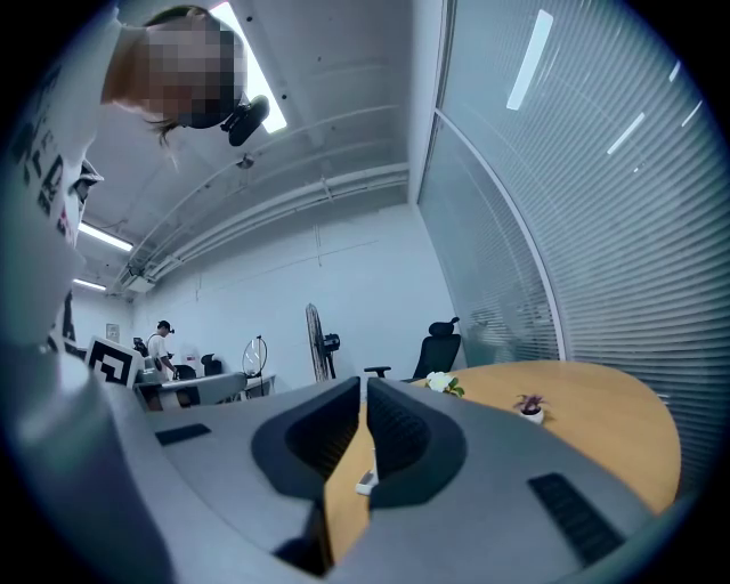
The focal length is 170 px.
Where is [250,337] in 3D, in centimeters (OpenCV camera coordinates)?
(-160.5, 60.3, 203.1)

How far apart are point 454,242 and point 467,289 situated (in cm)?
40.6

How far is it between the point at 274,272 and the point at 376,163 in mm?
2199

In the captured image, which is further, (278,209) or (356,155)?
(356,155)

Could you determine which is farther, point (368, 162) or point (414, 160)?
point (368, 162)

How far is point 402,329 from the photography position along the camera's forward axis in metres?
1.817

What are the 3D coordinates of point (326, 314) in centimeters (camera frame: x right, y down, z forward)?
(-49.0, 25.4, 198.3)

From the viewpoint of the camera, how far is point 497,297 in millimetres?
931

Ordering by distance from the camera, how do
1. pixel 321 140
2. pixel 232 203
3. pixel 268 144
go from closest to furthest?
pixel 268 144, pixel 321 140, pixel 232 203

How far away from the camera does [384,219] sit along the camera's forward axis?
219.2 cm

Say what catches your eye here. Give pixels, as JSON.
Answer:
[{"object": "case", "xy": [367, 483]}]

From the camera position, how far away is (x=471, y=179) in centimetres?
85.9

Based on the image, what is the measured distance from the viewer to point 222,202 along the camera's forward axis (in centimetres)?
204.8

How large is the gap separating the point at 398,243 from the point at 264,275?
1907 mm

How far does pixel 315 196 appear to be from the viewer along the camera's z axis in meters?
1.904

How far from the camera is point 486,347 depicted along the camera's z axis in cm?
113.3

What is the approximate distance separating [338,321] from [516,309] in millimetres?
1670

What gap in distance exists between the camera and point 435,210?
4.961 ft
